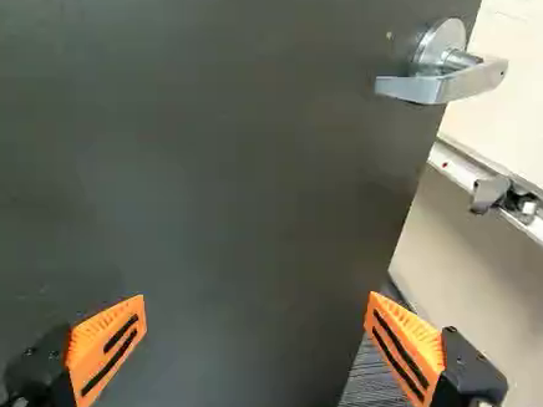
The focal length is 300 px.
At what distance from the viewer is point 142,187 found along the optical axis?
218mm

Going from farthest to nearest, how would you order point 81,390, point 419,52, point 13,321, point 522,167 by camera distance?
point 522,167 > point 419,52 > point 13,321 > point 81,390

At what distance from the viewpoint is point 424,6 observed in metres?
0.322

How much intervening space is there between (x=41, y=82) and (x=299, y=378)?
0.636 m

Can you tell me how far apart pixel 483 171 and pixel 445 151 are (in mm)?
153

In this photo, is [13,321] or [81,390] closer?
[81,390]

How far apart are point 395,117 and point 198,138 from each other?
0.253 metres

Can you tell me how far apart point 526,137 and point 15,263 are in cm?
95.5

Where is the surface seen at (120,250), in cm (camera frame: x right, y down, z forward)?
(-12.2, 3.8, 22.7)

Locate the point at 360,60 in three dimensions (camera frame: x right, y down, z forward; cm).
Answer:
(8.1, -13.2, 29.9)

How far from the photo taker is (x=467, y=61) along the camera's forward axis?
0.338m

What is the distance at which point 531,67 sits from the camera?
2.381 feet

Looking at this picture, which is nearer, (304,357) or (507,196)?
(304,357)

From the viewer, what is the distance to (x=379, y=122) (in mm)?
359

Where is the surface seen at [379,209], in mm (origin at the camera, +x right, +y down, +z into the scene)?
(158, 10, 457)

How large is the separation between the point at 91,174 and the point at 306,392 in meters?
0.688

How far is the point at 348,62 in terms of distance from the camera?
29.0 centimetres

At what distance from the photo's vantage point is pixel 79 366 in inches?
4.36

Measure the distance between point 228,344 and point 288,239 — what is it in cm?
16.4

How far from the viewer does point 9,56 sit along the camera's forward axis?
14.7cm

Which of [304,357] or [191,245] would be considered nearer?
[191,245]

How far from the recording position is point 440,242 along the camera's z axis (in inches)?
46.06

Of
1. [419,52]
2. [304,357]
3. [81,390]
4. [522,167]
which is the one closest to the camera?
[81,390]
